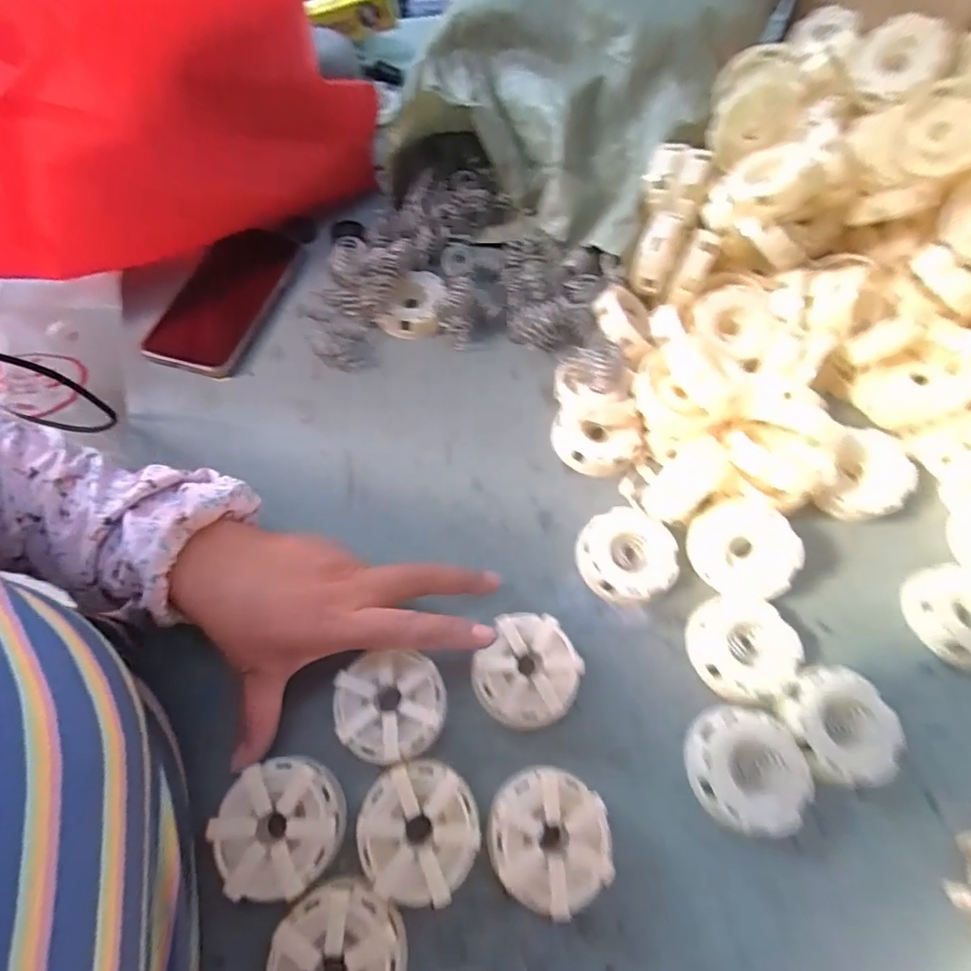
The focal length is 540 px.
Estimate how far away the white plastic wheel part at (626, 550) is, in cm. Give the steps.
Edges: (574, 556), (678, 556)
Real span: about 7.4 cm
Span in the image = 678 - 574 = 104 px
Depth = focal length * real span / span in the image = 540 * 7.4 / 104 = 38.4 cm
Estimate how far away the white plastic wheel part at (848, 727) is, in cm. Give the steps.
Edges: (807, 668), (881, 786)
Real span: about 8.7 cm
Span in the image = sqrt((881 - 807)^2 + (786 - 668)^2) = 139 px
Depth = focal length * real span / span in the image = 540 * 8.7 / 139 = 33.8 cm
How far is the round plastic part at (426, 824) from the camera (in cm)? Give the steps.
Edges: (417, 759), (417, 908)
Real span: about 8.3 cm
Span in the image = 908 - 759 = 149 px
Depth = focal length * real span / span in the image = 540 * 8.3 / 149 = 30.1 cm
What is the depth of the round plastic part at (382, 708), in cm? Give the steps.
Edges: (389, 650), (389, 765)
Real span: about 7.0 cm
Span in the image = 765 - 650 = 115 px
Depth = focal length * real span / span in the image = 540 * 7.0 / 115 = 32.9 cm
